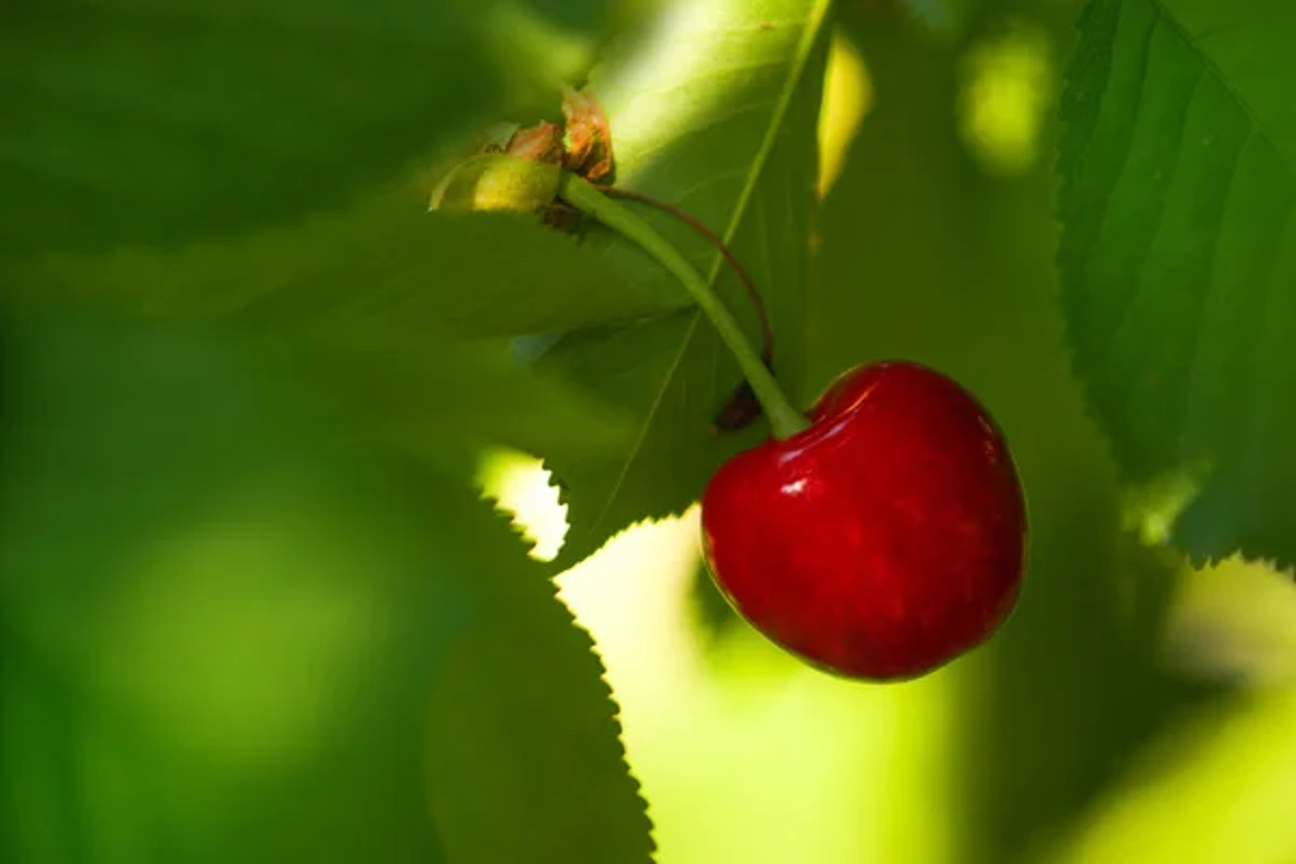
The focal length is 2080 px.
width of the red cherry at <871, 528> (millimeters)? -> The red cherry at <871, 528>: about 20 millimeters.
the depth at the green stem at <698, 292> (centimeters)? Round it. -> 13 centimeters from the camera.
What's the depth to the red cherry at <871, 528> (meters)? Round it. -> Close to 0.13 meters.
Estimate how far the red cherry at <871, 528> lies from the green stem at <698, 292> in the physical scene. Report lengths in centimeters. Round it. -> The distance is about 2 centimeters.
